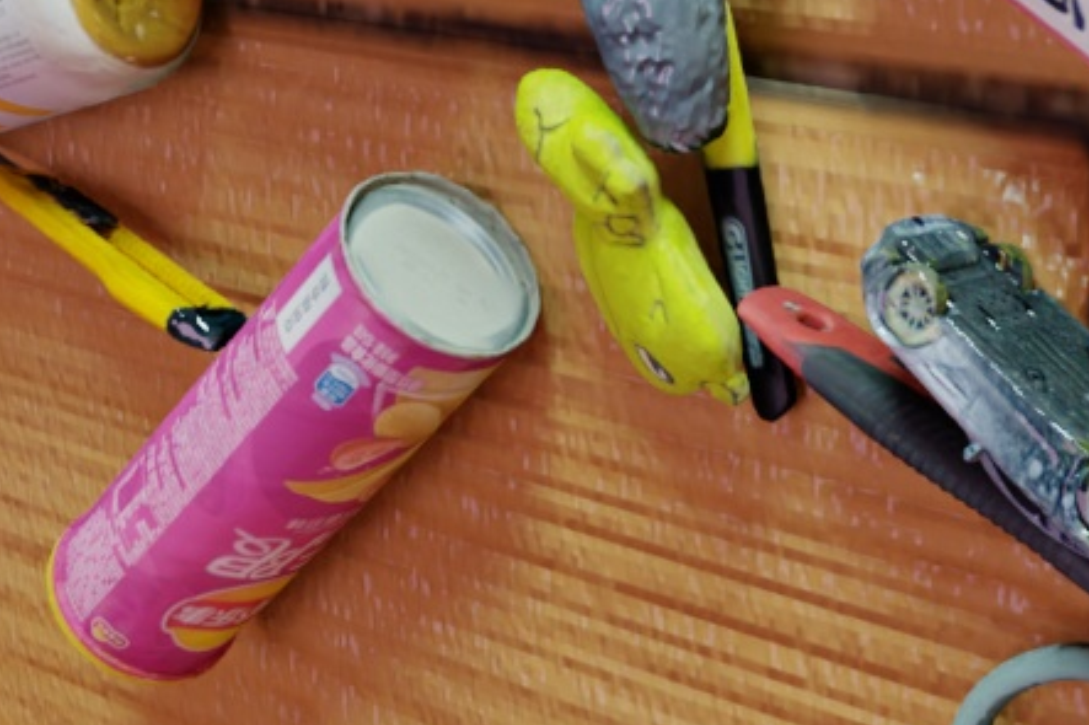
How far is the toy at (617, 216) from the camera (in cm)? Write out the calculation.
Edges: (543, 68), (719, 400)
Actual span parallel to the image plane ≈ 10.7 cm
Apparent span = √((719 - 543)² + (400 - 68)²) = 376 px
Focal length ≈ 2260 px
Distance = focal length · actual span / apparent span = 2260 · 10.7 / 376 = 64.3 cm
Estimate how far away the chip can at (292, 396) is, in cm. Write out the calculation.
Edges: (497, 208), (75, 639)
Actual span parallel to the image plane ≈ 19.7 cm
Apparent span = √((497 - 75)² + (639 - 208)²) = 603 px
Distance = focal length · actual span / apparent span = 2260 · 19.7 / 603 = 73.8 cm
